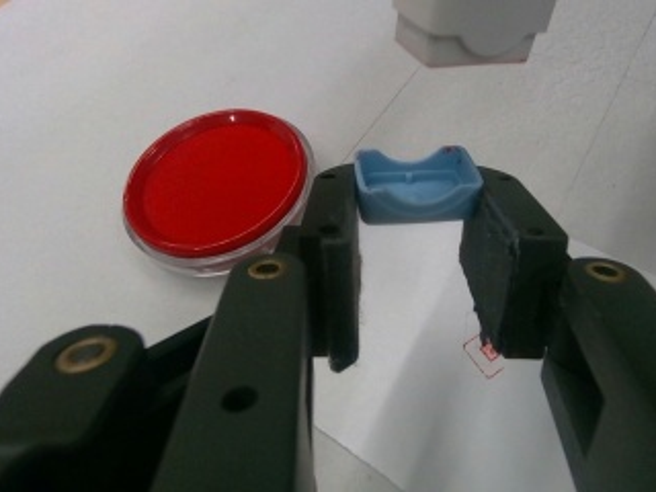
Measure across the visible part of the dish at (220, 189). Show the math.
True span ≈ 7.8 cm
Opposite edges: (132, 240), (305, 138)
Span in pixels = √((305 − 132)² + (240 − 138)²) = 201 px
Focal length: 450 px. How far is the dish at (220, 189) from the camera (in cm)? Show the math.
Depth = focal length × true span / span in pixels = 450 × 7.8 / 201 = 17.5 cm
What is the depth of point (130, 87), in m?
0.24
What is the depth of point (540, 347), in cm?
8.9
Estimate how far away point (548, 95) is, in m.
0.21
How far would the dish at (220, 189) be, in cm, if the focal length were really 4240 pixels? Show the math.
Depth = focal length × true span / span in pixels = 4240 × 7.8 / 201 = 164.5 cm
